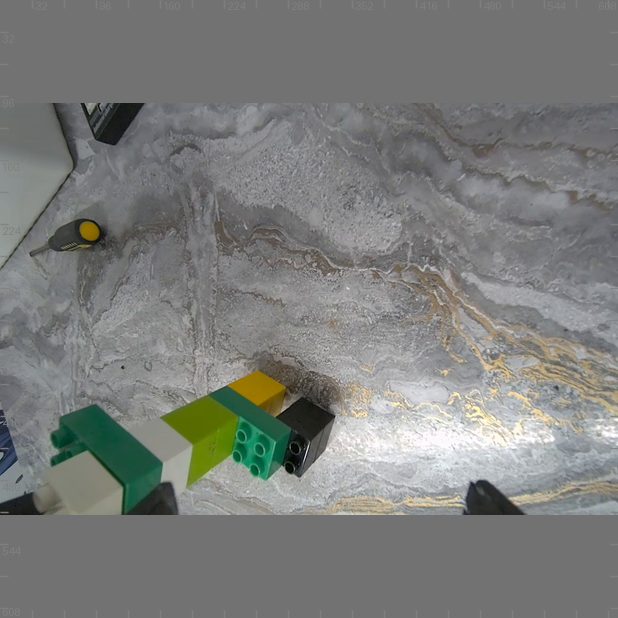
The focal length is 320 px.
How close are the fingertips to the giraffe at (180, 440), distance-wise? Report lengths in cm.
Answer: Approximately 12.9 cm.
